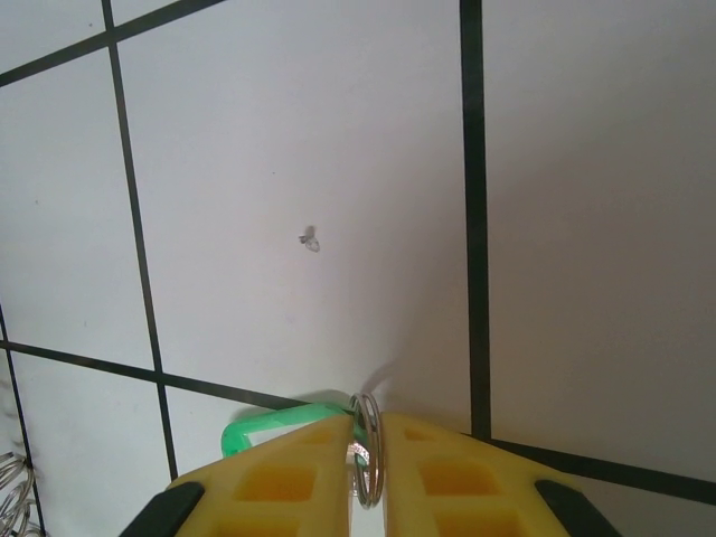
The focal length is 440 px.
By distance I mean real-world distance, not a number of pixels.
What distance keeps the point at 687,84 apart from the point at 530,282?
3.7cm

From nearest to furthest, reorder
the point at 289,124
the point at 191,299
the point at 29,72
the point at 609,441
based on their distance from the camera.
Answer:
the point at 609,441 → the point at 289,124 → the point at 191,299 → the point at 29,72

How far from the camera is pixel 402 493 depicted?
0.201 feet

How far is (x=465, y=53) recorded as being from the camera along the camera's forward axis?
7.8cm

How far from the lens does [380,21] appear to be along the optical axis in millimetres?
84

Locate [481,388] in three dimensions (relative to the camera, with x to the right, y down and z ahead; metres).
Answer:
(0.024, 0.023, 0.087)

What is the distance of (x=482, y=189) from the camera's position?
0.08 metres

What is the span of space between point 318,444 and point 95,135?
11.7cm

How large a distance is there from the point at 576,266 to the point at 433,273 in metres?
0.03

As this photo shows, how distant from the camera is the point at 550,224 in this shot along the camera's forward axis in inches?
2.99

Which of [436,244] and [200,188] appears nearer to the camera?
[436,244]

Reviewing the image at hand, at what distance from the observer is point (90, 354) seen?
0.511ft

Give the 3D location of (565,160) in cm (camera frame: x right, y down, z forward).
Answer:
(3.5, -1.9, 7.3)

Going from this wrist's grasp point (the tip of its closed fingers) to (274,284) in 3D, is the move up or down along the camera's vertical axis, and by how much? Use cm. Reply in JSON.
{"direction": "up", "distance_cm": 3.2}

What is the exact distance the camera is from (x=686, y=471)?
0.07m

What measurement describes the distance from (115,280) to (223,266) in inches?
1.92

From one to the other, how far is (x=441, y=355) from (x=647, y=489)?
42 mm

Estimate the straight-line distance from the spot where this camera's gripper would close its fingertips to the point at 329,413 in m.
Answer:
0.01

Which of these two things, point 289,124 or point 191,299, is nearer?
point 289,124

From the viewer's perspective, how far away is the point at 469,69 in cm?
7.8

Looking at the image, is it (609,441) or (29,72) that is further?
(29,72)

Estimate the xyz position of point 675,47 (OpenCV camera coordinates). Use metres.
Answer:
(0.046, -0.033, 0.064)

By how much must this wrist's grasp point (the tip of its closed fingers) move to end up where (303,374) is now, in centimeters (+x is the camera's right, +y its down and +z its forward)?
(-1.5, -1.0, 1.6)

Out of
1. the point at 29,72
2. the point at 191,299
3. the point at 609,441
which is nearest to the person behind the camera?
the point at 609,441

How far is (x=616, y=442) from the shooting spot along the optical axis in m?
0.08

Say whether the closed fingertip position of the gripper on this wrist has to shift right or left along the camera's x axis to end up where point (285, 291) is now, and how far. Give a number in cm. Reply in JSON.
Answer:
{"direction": "left", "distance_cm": 1.9}

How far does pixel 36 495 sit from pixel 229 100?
8.06 inches
